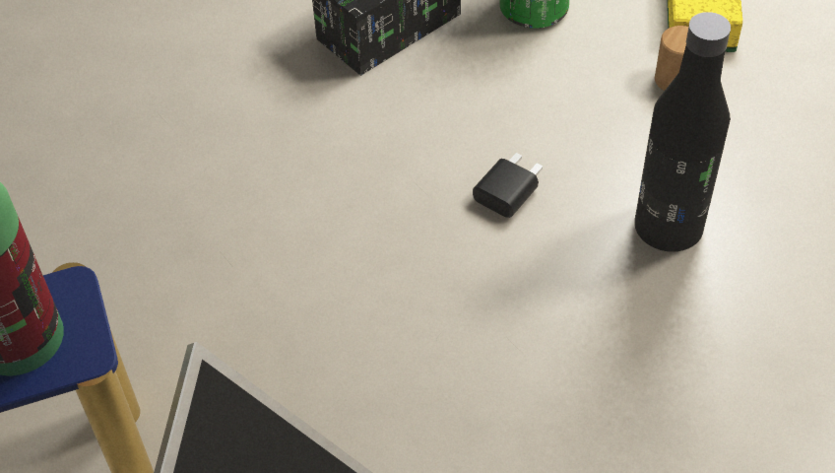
The camera depth at pixel column 743, row 236 is 1.117 meters.
The camera depth at the charger at column 506, row 186 is 1.132 meters.
The camera depth at pixel column 426, row 27 is 1.273 meters.
The camera depth at the bottle at column 685, row 142 is 1.002 meters.
The camera depth at pixel column 265, row 432 is 0.873 meters.
The camera depth at pixel column 235, row 409 is 0.856 meters.
